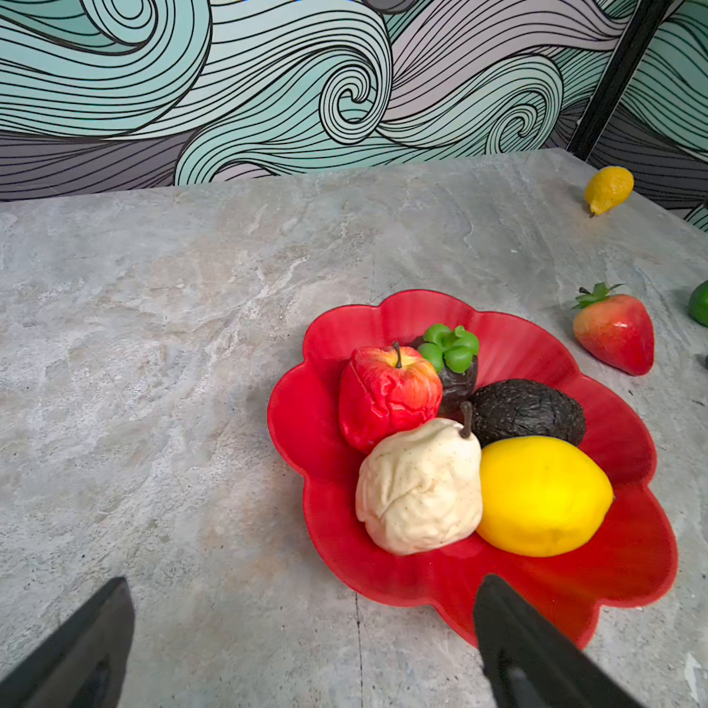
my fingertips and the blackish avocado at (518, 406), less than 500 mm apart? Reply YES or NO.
YES

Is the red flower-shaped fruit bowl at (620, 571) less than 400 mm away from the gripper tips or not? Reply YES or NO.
YES

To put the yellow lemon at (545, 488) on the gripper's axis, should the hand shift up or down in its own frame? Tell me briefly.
It's down in the gripper's frame.

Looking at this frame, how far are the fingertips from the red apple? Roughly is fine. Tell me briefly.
That's about 175 mm.

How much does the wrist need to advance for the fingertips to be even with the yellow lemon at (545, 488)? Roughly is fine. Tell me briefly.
110 mm in the pointing direction.

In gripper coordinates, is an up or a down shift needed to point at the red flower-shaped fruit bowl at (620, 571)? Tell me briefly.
Go down.

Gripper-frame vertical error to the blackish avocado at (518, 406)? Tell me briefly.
Go 59 mm down.

